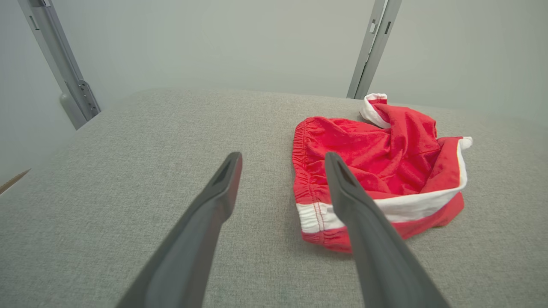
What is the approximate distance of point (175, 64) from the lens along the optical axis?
710 mm

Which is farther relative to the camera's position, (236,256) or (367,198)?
(236,256)

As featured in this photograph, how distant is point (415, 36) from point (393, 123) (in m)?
0.569

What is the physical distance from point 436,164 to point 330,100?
264 millimetres

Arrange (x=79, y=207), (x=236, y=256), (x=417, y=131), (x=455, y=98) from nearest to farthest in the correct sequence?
(x=236, y=256) → (x=79, y=207) → (x=417, y=131) → (x=455, y=98)

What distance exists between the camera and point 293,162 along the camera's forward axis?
0.258m

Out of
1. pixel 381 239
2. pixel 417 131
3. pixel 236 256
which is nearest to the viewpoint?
pixel 381 239

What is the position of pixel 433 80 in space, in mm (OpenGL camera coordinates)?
(567, 236, -720)

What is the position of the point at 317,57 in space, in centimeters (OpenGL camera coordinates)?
(14.5, 29.9, -69.0)

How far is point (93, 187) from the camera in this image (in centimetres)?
23.2

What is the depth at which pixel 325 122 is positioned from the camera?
0.285 metres

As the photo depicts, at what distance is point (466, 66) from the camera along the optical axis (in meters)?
0.684

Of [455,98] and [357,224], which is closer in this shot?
[357,224]

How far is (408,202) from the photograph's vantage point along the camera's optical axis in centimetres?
16.7

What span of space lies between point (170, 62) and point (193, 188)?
2.090ft

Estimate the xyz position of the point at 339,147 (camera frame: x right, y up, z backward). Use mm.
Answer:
(86, 0, -275)

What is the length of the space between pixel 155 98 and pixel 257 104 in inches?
8.14

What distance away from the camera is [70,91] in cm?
73.1

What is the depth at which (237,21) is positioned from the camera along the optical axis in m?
0.627

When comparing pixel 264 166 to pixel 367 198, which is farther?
pixel 264 166

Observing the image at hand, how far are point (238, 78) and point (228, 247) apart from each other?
0.650 metres

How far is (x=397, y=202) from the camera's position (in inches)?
6.57

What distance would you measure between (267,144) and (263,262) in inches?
6.24
